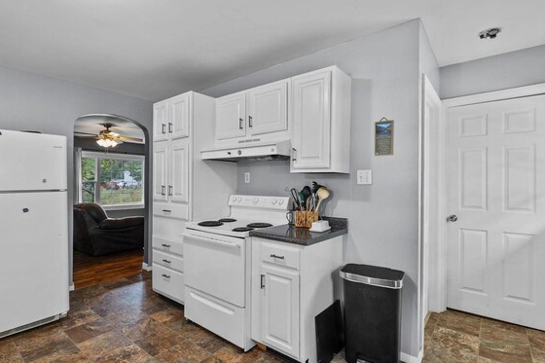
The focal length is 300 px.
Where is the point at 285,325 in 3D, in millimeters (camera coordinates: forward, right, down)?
(2024, 87, 987)

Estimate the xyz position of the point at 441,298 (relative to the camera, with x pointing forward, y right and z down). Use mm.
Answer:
(2955, 1642, 1143)

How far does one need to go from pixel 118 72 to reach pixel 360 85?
8.29 ft

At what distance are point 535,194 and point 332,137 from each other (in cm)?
188

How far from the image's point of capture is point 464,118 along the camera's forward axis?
2949 mm

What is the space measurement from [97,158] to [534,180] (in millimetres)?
8148

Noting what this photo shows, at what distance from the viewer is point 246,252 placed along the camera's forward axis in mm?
2213

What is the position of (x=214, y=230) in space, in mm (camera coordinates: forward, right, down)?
(2417, -479, 401)

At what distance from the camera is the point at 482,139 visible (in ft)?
9.44

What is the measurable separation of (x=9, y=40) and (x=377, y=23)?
9.77ft

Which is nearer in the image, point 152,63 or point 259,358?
point 259,358

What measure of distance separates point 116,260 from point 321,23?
4.60 m

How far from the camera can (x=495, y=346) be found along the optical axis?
2358mm

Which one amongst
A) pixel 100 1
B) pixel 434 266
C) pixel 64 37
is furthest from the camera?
pixel 434 266

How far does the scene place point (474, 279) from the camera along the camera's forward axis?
2.90 m

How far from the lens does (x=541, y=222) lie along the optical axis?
261 centimetres

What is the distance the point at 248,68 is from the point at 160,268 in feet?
7.60

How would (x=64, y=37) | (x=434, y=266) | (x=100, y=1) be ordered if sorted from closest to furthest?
(x=100, y=1)
(x=64, y=37)
(x=434, y=266)

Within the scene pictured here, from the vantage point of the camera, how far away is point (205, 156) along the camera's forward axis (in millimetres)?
2928

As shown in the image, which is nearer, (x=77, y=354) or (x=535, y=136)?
(x=77, y=354)

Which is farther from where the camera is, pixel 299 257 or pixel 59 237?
pixel 59 237

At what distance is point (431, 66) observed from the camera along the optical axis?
2.65 meters

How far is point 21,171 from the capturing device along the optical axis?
238cm
